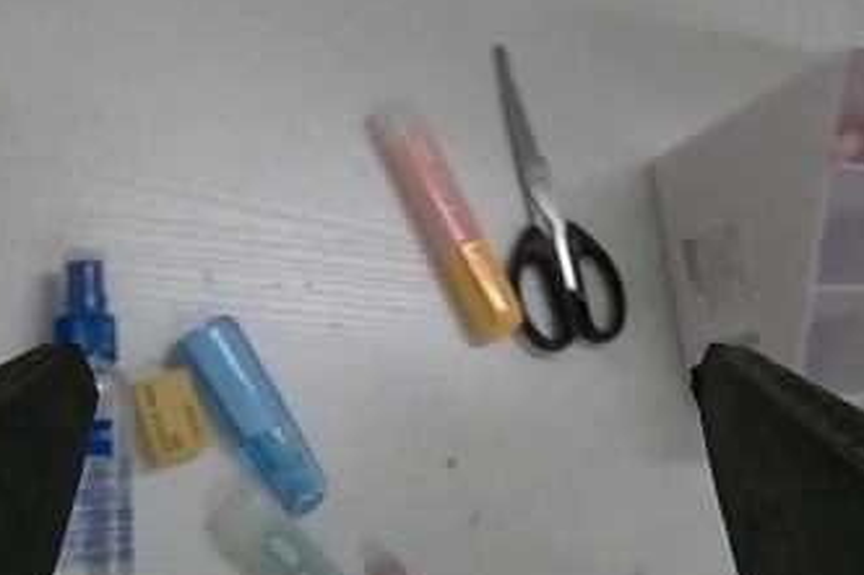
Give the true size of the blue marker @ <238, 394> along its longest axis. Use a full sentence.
From one end to the other, the blue marker @ <238, 394> is roughly 8.4cm.
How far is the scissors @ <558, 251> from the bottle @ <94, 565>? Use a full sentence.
Between the scissors @ <558, 251> and the bottle @ <94, 565>, the distance is 25.2cm.
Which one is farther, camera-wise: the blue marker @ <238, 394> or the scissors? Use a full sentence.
Of the two, the blue marker @ <238, 394> and the scissors, the farther is the scissors.
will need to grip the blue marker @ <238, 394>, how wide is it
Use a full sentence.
The blue marker @ <238, 394> is approximately 2.4cm in width.
